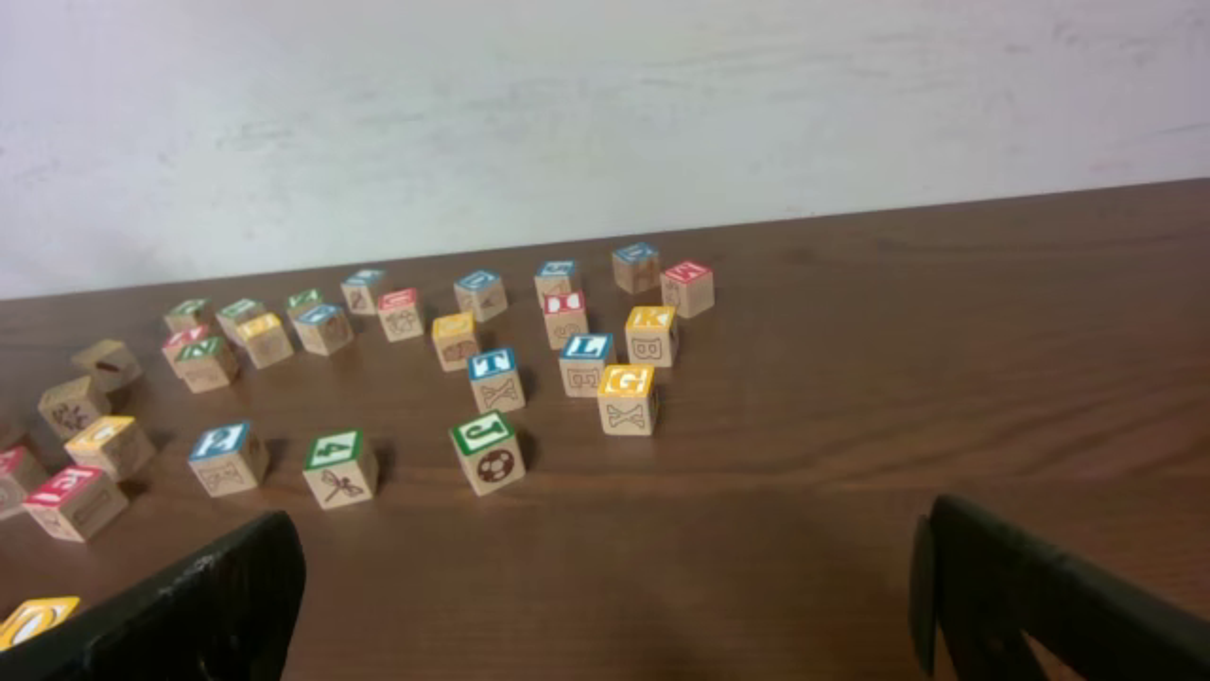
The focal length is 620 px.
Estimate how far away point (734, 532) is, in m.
0.292
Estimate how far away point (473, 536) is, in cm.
31.3
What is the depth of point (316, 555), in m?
0.318
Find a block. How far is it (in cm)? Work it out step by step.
Position in the image: (484, 437)
Opposite edges: (475, 418), (502, 486)
Size in the image = sqrt((502 - 475)**2 + (486 - 418)**2) = 73 px
True size ~ 4.1 cm
Distance from the camera = focal length * true size / size in the image = 620 * 4.1 / 73 = 34.8 cm
